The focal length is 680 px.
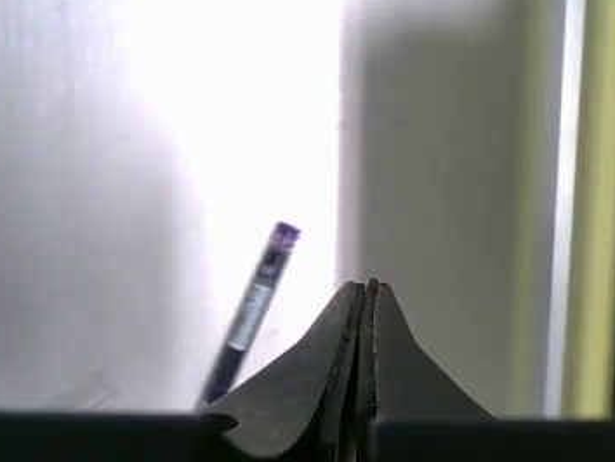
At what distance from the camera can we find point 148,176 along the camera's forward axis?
0.291 meters

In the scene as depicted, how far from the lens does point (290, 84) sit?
296 mm

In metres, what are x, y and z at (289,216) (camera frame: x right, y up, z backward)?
(-0.007, 0.007, -0.305)

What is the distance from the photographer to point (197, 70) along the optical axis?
28.8cm

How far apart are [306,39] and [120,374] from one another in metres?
0.163

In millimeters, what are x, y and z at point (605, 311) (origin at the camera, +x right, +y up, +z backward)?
(83, -23, -182)

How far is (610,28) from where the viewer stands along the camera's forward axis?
0.168 metres

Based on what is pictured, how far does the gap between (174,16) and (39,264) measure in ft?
0.374

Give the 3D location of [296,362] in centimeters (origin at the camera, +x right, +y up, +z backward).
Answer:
(-0.1, -1.9, -10.0)

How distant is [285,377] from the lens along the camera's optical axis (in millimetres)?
94

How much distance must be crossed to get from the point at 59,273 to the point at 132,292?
0.029 meters

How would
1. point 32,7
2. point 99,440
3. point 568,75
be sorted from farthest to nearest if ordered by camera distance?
point 32,7, point 568,75, point 99,440

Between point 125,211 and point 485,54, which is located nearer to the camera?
point 125,211

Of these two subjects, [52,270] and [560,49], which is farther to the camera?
[52,270]

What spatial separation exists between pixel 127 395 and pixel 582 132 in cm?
21.9

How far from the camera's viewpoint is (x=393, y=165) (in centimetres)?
31.1

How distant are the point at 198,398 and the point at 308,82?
0.482ft

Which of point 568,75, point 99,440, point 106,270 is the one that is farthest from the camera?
point 106,270

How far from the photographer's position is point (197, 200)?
0.971 feet

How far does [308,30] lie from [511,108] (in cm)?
10.4

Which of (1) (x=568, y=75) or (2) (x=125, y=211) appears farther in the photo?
(2) (x=125, y=211)

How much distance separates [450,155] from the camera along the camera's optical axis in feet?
1.035

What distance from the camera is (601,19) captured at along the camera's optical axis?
0.168 meters
